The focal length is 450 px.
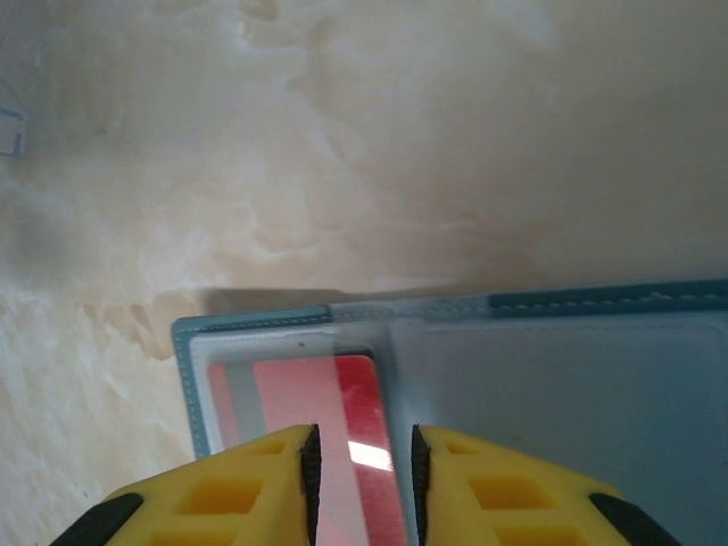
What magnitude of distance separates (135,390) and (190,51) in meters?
0.130

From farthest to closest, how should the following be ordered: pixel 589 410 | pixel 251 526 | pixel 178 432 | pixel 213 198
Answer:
1. pixel 178 432
2. pixel 213 198
3. pixel 589 410
4. pixel 251 526

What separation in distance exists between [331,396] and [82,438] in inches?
6.76

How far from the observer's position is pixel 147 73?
144 mm

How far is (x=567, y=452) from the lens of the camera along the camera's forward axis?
8.7 centimetres

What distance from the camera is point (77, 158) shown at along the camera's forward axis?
175mm

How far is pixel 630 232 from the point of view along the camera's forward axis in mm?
81

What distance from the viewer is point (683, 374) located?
77mm

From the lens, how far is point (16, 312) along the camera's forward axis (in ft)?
0.754

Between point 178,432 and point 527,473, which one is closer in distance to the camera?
point 527,473

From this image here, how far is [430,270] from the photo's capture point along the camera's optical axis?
10.3 centimetres

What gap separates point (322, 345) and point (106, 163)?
0.117 metres

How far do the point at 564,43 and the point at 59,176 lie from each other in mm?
193

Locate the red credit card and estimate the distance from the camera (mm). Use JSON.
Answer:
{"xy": [341, 393], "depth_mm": 108}

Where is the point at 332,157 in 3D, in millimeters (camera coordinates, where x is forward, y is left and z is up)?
(112, 8, 30)

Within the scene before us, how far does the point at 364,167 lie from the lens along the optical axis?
10.7 centimetres

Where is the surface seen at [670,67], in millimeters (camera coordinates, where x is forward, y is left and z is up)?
(74, -51, 35)

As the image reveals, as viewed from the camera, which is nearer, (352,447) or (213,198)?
(352,447)
